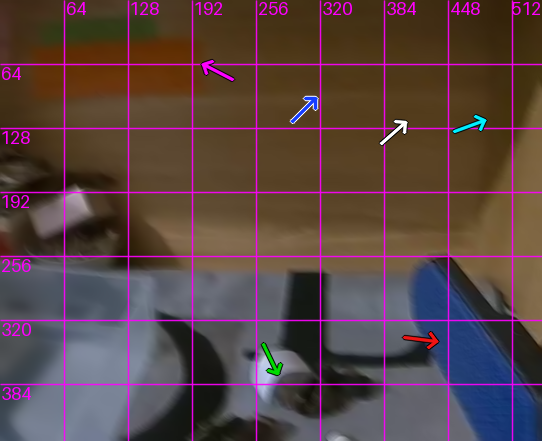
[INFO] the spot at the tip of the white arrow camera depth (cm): 53.5
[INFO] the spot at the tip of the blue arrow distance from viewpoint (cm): 53.3
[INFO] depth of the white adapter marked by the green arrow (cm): 37.7
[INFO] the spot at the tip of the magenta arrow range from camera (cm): 52.6
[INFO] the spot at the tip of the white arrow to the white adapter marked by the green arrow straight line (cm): 30.6
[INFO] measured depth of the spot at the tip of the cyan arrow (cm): 52.4
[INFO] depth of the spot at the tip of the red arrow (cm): 10.5
